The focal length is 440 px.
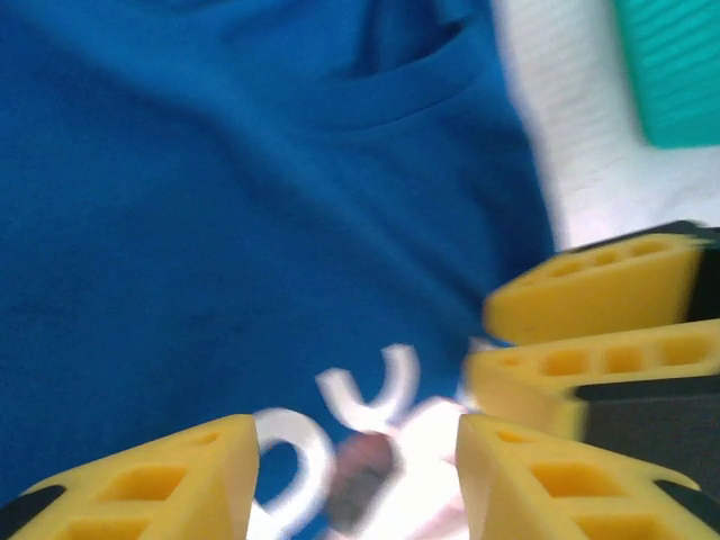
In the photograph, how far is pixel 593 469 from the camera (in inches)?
2.71

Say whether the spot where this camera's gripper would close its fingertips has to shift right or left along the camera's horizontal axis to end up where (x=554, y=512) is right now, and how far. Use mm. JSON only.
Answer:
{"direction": "right", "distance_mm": 25}

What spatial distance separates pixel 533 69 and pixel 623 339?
0.207 metres

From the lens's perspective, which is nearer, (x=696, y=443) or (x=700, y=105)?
(x=696, y=443)

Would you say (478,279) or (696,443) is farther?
(478,279)

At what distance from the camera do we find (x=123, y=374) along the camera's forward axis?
11.8 cm

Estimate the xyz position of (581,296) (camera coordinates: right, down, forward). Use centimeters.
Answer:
(7.3, 0.8, 14.1)

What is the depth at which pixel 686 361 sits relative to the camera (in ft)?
0.317

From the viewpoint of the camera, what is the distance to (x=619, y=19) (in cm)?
31.7

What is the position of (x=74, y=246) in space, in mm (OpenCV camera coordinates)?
(-73, -6, 115)

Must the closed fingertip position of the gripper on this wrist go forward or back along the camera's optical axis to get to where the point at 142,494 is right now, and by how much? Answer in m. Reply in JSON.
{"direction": "back", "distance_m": 0.021}

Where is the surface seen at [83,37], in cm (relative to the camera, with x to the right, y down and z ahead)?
(-7.4, -6.4, 12.0)

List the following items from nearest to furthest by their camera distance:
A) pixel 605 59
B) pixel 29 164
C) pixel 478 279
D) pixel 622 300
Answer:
pixel 29 164 → pixel 622 300 → pixel 478 279 → pixel 605 59

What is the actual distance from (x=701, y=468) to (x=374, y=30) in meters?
0.174

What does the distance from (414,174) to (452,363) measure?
0.238 ft

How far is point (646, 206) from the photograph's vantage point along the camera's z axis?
0.322 m

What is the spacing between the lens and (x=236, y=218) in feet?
0.450

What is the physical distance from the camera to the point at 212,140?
0.135m

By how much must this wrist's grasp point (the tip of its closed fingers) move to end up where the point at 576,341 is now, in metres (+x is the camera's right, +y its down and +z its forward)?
(0.055, -0.018, 0.017)

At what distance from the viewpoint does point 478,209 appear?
180mm

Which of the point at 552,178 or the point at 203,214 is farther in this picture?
the point at 552,178

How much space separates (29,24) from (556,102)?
25.9 centimetres

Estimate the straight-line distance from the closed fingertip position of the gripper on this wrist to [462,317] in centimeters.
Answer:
8.3

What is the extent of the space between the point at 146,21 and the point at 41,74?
0.035m

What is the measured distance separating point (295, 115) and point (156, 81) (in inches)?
1.77

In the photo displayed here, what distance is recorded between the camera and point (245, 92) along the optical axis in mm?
144

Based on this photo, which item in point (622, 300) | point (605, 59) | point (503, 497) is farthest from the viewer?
point (605, 59)
